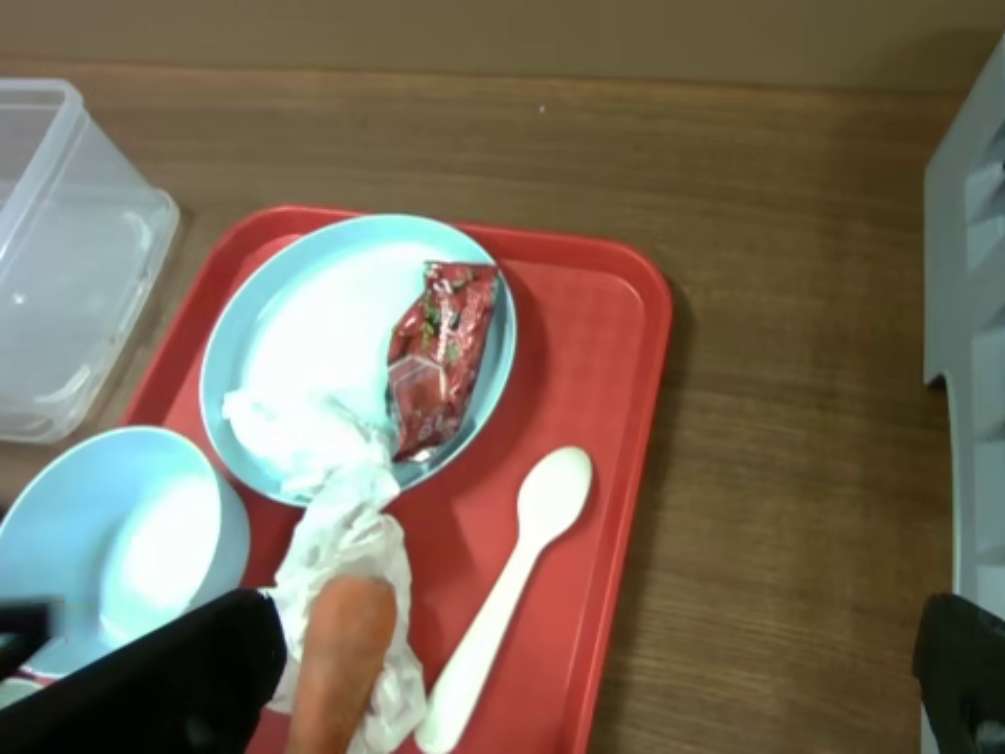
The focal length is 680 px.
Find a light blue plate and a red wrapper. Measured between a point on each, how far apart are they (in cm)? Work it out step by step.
Light blue plate: at (300, 336), depth ≈ 41.1 cm
Red wrapper: at (440, 334), depth ≈ 38.0 cm
Difference in the image plane ≈ 9.2 cm
Depth difference = 41.1 - 38.0 = 3.1 cm
Straight-line distance = √(difference in the image plane² + depth difference²) = √(9.2² + 3.1²) = 9.7 cm
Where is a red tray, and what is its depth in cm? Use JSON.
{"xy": [589, 290], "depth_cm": 40.2}
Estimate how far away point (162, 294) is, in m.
0.44
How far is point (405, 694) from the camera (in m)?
0.30
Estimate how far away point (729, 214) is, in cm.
41.9
